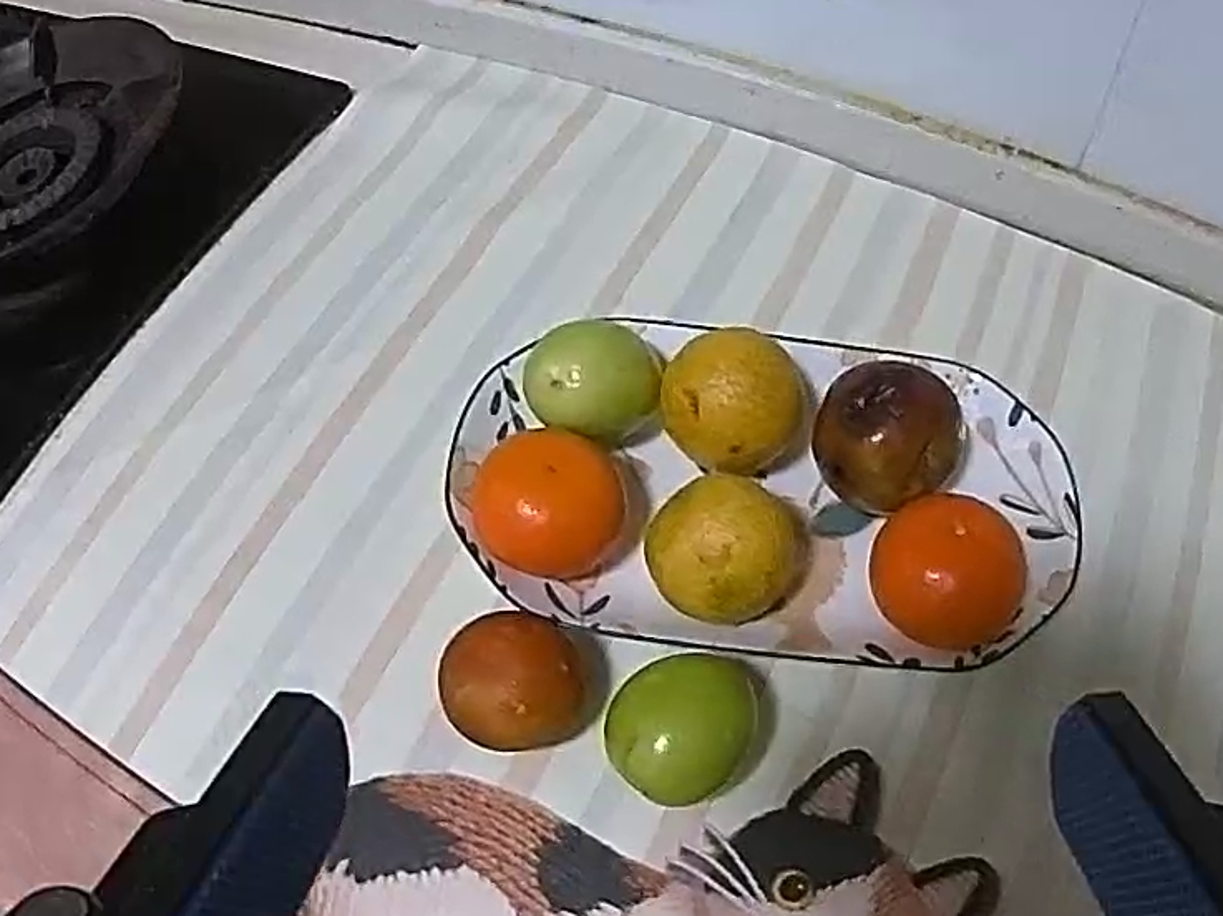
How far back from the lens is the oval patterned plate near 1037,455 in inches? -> 18.0 inches
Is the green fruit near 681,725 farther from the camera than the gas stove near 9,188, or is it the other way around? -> the gas stove
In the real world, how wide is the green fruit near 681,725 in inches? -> 2.2 inches
